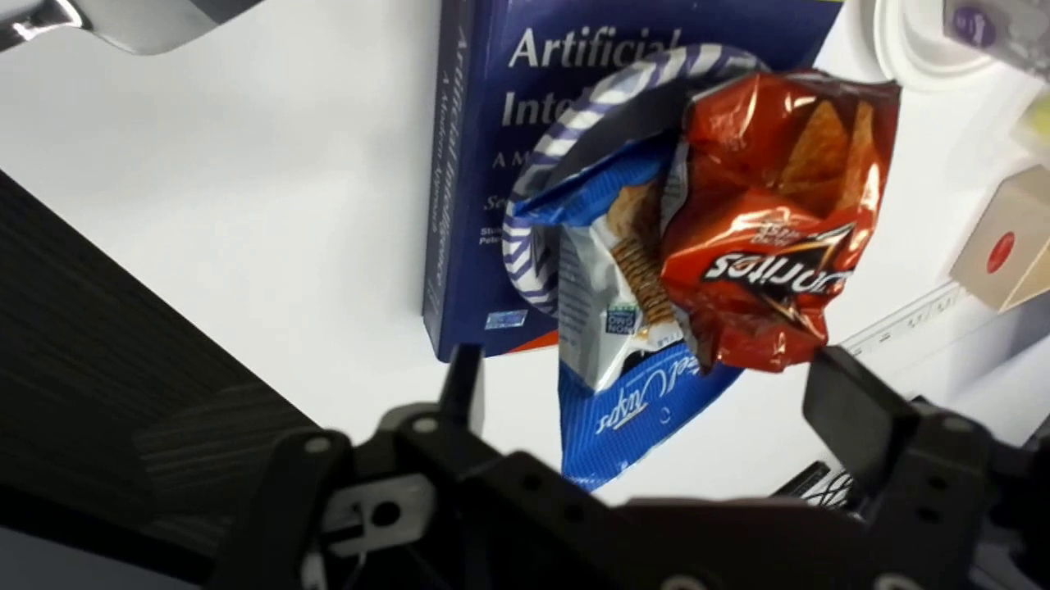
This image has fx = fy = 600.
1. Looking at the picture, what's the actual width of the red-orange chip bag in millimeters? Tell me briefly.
Best guess: 88 mm.
